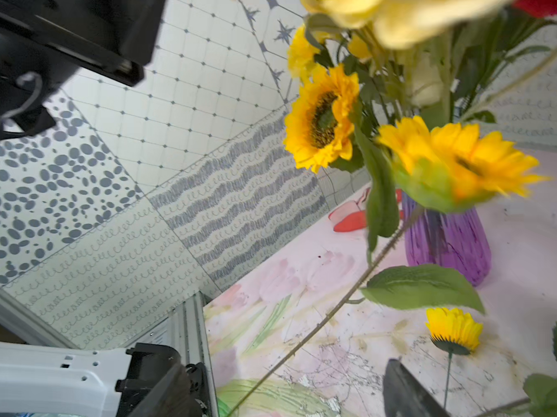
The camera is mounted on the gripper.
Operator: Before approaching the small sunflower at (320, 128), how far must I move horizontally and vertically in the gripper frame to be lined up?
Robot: Go 3.2 cm to the right and 4.5 cm up.
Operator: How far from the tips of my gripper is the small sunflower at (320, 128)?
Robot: Something like 20.4 cm.
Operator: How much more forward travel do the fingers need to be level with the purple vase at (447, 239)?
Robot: Approx. 24.0 cm.
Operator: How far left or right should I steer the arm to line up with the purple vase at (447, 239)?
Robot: Estimate: 20.5 cm to the right.
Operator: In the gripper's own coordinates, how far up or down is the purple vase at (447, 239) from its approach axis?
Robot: In the gripper's own frame, the vertical correction needed to align with the purple vase at (447, 239) is 8.9 cm down.
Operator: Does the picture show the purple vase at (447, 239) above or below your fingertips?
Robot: In the picture, the purple vase at (447, 239) is above the fingertips.
